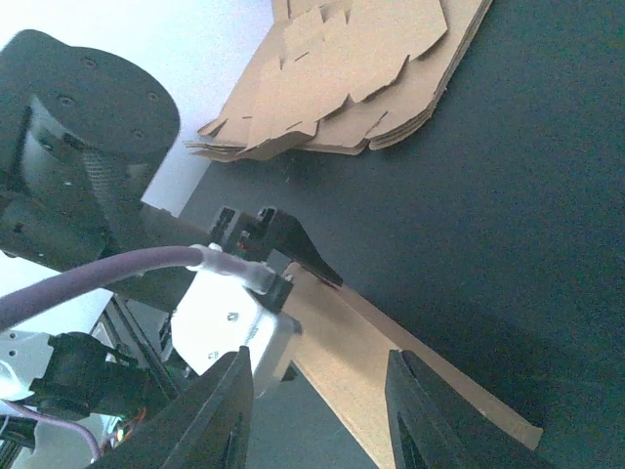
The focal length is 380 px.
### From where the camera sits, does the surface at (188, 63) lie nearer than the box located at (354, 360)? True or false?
False.

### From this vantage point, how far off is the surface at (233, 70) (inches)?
I'd say 32.4 in.

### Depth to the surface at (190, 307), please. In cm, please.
19.7 cm or so.

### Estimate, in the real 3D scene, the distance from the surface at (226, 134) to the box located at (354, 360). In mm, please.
It comes to 614 mm.

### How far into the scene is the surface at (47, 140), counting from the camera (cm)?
14.7 cm or so.

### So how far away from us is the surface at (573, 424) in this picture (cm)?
Its depth is about 22.1 cm.

